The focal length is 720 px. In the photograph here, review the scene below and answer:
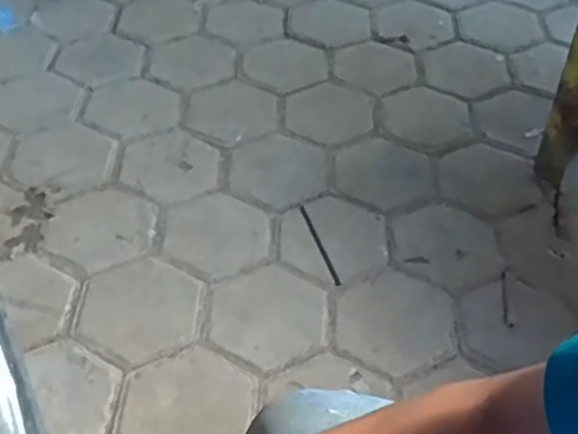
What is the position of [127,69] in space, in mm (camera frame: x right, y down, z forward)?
(-349, -319, 1638)

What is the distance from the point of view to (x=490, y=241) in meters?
1.239

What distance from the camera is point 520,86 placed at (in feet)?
5.172

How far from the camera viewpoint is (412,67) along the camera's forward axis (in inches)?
63.77

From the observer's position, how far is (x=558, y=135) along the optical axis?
1265 millimetres

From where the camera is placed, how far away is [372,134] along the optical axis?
4.833ft

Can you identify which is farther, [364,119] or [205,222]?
[364,119]

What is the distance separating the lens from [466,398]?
407 mm

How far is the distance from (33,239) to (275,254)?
0.415 meters

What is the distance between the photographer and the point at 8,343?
96.8cm

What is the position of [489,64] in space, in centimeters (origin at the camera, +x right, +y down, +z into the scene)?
(44.4, -33.5, 161.1)

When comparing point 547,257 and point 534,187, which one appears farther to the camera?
point 534,187

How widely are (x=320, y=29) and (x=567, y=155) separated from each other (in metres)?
0.709

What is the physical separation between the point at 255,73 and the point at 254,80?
0.063ft

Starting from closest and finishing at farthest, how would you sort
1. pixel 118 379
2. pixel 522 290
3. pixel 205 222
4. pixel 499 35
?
pixel 118 379
pixel 522 290
pixel 205 222
pixel 499 35

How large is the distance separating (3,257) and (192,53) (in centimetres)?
68.1

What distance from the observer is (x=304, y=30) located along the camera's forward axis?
1736 mm

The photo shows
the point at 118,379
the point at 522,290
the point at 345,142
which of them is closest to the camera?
the point at 118,379

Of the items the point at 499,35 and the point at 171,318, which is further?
the point at 499,35

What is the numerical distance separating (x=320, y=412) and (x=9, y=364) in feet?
2.036

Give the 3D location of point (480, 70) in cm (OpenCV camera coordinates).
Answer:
(42.1, -32.0, 160.2)

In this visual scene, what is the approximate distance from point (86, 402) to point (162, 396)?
0.112m

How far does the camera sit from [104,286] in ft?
3.946
